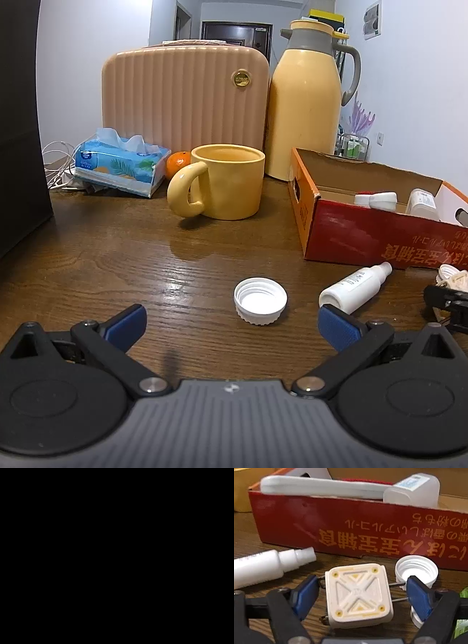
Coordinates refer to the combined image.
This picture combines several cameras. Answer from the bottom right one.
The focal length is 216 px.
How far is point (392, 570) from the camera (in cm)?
21.5
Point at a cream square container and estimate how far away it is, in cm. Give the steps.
Location: (358, 596)
Edges: (326, 599), (390, 592)
Apparent size = √((390 − 326)² + (599 − 592)²) = 64 px
True size ≈ 3.9 cm
Depth = focal length × true size / apparent size = 216 × 3.9 / 64 = 13.2 cm
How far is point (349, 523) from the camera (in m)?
0.21
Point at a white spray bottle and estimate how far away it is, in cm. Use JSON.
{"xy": [262, 571], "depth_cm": 18.3}
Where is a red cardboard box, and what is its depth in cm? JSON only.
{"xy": [391, 534], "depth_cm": 20.6}
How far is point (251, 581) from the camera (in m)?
0.18
